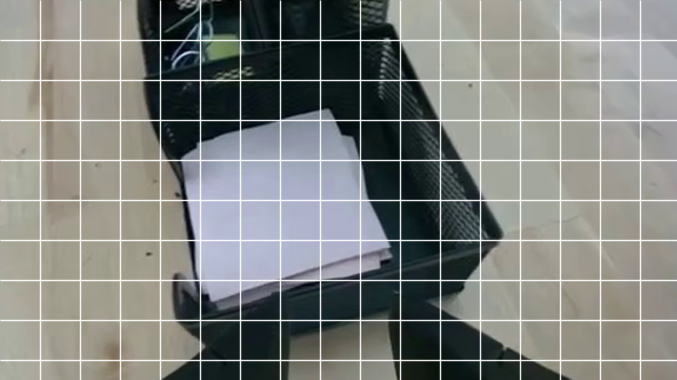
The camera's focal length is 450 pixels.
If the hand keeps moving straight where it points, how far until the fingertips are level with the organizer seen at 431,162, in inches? 3.0 in
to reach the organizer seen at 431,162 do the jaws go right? yes
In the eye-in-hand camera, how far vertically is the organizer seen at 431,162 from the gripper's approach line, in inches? up by 0.8 in
